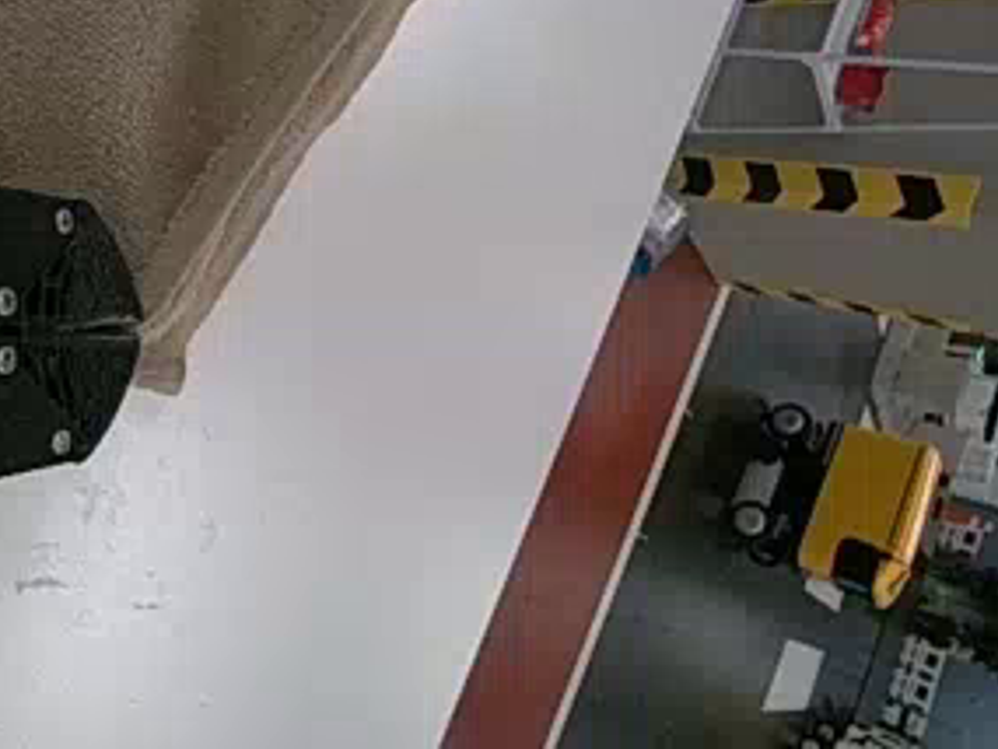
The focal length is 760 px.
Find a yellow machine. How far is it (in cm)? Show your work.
Position in the image: (873, 509)
Edge pixels: (844, 588), (897, 439)
Span in pixels = √((897 − 844)² + (588 − 439)²) = 158 px
True span ≈ 71.8 cm
Distance from the camera = focal length × true span / span in pixels = 760 × 71.8 / 158 = 345.4 cm
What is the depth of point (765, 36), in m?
2.272
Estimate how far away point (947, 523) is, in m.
10.750
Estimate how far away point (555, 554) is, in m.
2.399
